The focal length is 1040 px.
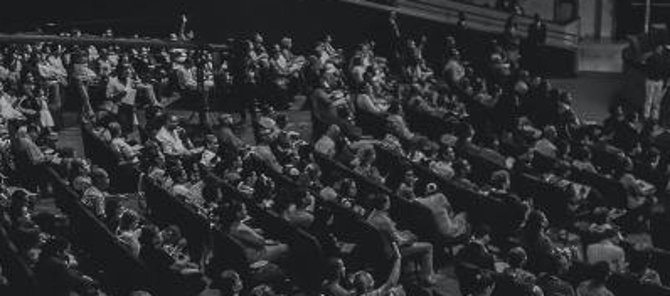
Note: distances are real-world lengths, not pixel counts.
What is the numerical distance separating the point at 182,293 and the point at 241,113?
7440 mm

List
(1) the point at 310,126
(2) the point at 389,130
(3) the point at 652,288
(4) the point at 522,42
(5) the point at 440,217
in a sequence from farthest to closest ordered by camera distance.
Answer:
(4) the point at 522,42 > (1) the point at 310,126 > (2) the point at 389,130 > (5) the point at 440,217 > (3) the point at 652,288

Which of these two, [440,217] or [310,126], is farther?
[310,126]

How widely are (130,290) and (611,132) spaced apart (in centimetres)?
743

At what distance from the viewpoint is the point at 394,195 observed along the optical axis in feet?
34.5

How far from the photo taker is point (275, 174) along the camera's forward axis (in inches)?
433

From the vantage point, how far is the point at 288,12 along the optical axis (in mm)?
21640

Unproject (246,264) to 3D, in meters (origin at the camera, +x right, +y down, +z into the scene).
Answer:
(-0.74, 0.99, 8.87)

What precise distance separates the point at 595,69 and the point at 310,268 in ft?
46.7

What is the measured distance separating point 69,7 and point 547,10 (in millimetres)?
10382

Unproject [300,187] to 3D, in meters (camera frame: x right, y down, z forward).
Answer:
(-0.34, 0.39, 10.36)

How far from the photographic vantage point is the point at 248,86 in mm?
15661

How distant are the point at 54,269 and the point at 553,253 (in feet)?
13.5

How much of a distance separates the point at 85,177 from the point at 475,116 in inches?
260

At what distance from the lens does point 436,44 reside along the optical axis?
21.4m

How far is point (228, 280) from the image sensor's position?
7.91m

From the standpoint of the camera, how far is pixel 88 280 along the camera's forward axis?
8376 mm

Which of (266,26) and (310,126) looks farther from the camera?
(266,26)

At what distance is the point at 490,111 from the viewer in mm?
15360

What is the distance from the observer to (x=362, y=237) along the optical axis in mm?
9419

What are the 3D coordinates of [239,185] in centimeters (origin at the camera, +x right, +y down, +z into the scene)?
(-100, 40, 1112)

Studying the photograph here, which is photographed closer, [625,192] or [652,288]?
[652,288]

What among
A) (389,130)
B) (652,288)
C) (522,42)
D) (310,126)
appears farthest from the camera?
(522,42)
